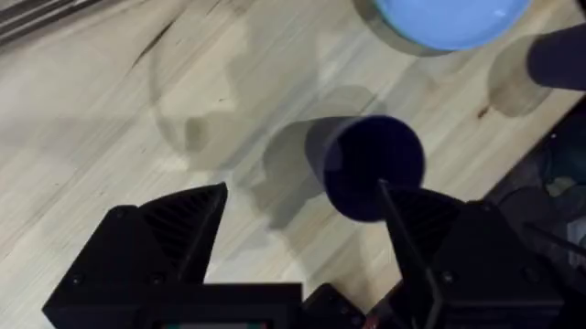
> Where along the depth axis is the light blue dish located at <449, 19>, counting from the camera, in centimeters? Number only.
31.6
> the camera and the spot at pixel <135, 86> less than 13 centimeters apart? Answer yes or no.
No
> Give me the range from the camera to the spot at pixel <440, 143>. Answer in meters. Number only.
0.353
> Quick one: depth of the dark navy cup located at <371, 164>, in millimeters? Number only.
294
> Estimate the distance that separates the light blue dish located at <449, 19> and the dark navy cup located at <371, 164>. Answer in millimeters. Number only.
160
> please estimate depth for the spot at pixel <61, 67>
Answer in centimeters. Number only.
26.7
